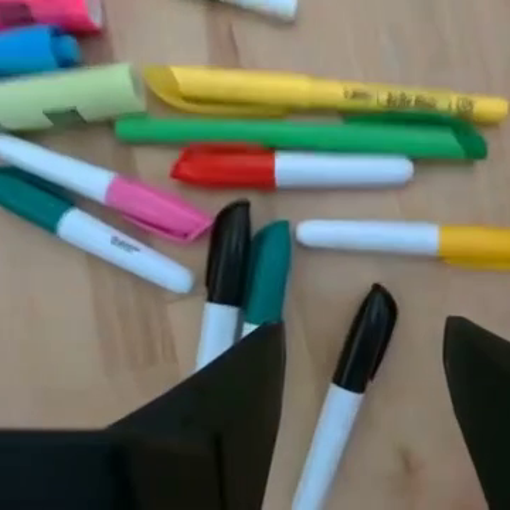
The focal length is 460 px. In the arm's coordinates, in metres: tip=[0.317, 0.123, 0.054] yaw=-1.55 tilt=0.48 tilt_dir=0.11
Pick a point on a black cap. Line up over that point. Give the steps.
Black cap: at (369, 335)
Going straight down, the gripper lands at: (352, 327)
Offset right in the picture ~ 0.006 m
Offset up in the picture ~ -0.003 m
Picture right, in the arm's axes = (cos(yaw), sin(yaw)) = (cos(-1.55), sin(-1.55)) = (0.021, -1.000)
Picture up, in the arm's axes = (-sin(yaw), cos(yaw)) = (1.000, 0.021)
Move = offset right * picture right + offset up * picture up = 0.006 * (0.021, -1.000) + (-0.003) * (1.000, 0.021) = (-0.003, -0.006) m
New position = tip + move = (0.317, 0.123) + (-0.003, -0.006) = (0.314, 0.117) m
Length of the move = sqrt((-0.003)**2 + (-0.006)**2) = 0.007 m
Lined up already (within 0.02 m)? 0.007 < 0.02, so yes
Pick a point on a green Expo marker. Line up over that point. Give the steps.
Green Expo marker: at (272, 241)
Going straight down, the gripper lands at: (352, 327)
Offset right in the picture ~ -0.027 m
Offset up in the picture ~ 0.030 m
Picture right, in the arm's axes = (cos(yaw), sin(yaw)) = (cos(-1.55), sin(-1.55)) = (0.021, -1.000)
Picture up, in the arm's axes = (-sin(yaw), cos(yaw)) = (1.000, 0.021)
Move = offset right * picture right + offset up * picture up = -0.027 * (0.021, -1.000) + 0.030 * (1.000, 0.021) = (0.029, 0.028) m
New position = tip + move = (0.317, 0.123) + (0.029, 0.028) = (0.346, 0.151) m
Length of the move = sqrt(0.029**2 + 0.028**2) = 0.040 m
Lined up already (within 0.02 m)? 0.040 >= 0.02, so no
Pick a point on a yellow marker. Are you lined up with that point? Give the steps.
Yellow marker: at (216, 91)
Going straight down, the gripper lands at: (352, 327)
Offset right in the picture ~ -0.049 m
Offset up in the picture ~ 0.085 m
Picture right, in the arm's axes = (cos(yaw), sin(yaw)) = (cos(-1.55), sin(-1.55)) = (0.021, -1.000)
Picture up, in the arm's axes = (-sin(yaw), cos(yaw)) = (1.000, 0.021)
Move = offset right * picture right + offset up * picture up = -0.049 * (0.021, -1.000) + 0.085 * (1.000, 0.021) = (0.084, 0.051) m
New position = tip + move = (0.317, 0.123) + (0.084, 0.051) = (0.401, 0.174) m
Length of the move = sqrt(0.084**2 + 0.051**2) = 0.098 m
Lined up (within 0.02 m)? 0.098 >= 0.02, so no
